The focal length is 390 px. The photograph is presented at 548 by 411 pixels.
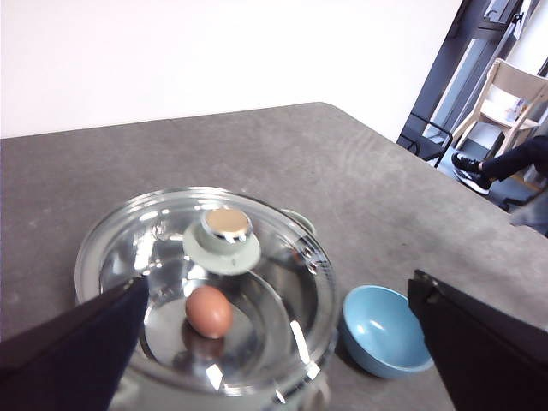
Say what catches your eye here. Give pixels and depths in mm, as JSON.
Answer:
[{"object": "small reddish-brown egg", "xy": [210, 311], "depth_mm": 391}]

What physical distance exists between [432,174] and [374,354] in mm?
608

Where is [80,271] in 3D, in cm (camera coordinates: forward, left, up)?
(32.4, 16.5, -5.4)

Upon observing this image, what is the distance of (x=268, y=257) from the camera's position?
455 mm

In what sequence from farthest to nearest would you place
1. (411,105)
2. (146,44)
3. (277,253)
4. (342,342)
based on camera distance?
(411,105)
(146,44)
(342,342)
(277,253)

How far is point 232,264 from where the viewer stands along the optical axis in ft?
1.104

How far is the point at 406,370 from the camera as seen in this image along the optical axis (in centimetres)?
42.7

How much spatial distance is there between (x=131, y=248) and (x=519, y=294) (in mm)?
638

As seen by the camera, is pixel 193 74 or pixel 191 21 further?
pixel 193 74

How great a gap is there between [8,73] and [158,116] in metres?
0.289

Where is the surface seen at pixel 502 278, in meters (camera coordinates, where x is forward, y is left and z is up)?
(0.696, -0.395, -0.129)

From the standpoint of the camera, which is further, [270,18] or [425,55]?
[425,55]

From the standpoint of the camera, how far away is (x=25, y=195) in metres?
0.568

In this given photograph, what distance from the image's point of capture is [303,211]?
2.326 feet

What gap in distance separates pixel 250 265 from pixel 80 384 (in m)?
0.249

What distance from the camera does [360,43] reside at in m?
1.146

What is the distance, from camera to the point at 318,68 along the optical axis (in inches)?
43.06

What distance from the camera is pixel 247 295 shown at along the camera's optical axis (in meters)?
0.470
